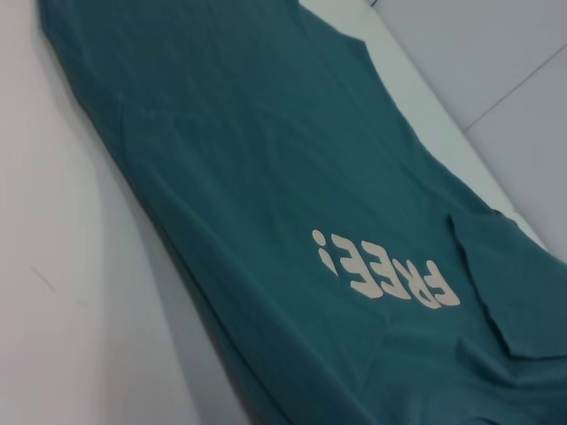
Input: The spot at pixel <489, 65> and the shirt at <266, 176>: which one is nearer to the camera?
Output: shirt at <266, 176>
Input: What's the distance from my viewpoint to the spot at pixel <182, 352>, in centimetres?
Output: 23.6
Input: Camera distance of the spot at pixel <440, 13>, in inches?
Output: 42.9
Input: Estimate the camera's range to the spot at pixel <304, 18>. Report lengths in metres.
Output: 0.718
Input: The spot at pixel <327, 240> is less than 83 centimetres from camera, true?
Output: yes
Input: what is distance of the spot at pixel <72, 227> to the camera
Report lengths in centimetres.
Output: 24.0
